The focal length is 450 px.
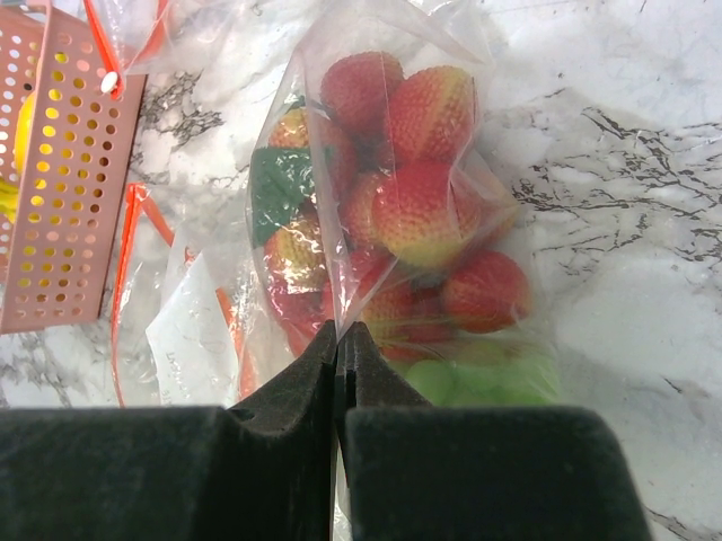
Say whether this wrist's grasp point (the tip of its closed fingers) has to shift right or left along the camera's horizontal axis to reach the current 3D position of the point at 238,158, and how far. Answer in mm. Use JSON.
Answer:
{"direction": "left", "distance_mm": 84}

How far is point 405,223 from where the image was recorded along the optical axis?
15.1 cm

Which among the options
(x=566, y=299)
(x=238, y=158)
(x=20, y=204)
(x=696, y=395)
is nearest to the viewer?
(x=696, y=395)

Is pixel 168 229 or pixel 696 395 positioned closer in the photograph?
pixel 696 395

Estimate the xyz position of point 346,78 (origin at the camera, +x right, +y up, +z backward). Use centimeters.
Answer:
(-0.6, 7.5, -17.1)

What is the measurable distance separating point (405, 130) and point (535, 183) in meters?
0.07

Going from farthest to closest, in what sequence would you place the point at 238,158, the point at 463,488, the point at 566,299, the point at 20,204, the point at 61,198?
the point at 61,198 > the point at 20,204 > the point at 238,158 > the point at 566,299 > the point at 463,488

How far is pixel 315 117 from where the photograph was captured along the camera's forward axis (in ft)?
0.55

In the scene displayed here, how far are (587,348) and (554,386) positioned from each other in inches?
0.81

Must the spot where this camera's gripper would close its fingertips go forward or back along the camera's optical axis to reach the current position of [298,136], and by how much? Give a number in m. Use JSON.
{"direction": "forward", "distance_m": 0.019}

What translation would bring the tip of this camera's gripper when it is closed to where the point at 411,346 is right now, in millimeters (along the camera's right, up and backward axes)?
(25, -9, -15)

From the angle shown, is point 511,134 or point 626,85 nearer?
point 626,85

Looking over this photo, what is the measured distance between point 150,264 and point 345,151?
29.4 cm

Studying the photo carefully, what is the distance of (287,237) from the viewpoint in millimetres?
169

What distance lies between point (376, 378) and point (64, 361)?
541 mm

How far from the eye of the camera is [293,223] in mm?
168

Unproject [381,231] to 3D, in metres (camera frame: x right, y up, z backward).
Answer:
(0.006, 0.014, -0.154)

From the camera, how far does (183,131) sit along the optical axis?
36.8 cm

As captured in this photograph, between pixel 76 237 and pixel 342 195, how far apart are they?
0.35 m

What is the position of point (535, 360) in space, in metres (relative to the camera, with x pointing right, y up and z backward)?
(0.072, -0.037, -0.185)

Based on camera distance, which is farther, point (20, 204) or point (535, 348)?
point (20, 204)

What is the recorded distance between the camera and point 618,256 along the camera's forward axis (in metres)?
0.17

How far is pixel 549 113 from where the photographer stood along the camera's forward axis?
193mm

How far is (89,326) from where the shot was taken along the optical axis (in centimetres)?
46.5

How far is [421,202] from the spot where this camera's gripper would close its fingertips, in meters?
0.05

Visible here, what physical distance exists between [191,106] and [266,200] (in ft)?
0.79

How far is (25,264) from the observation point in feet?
1.25
